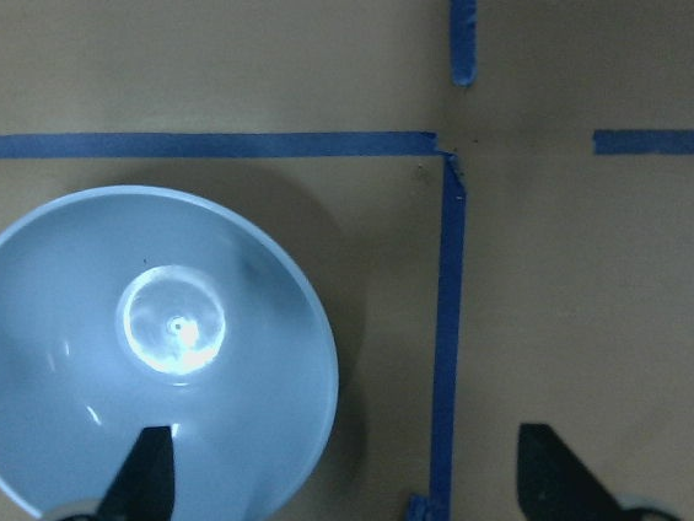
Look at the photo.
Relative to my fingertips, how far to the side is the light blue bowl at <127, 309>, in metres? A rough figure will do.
left by 0.09
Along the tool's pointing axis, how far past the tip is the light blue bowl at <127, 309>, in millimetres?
85
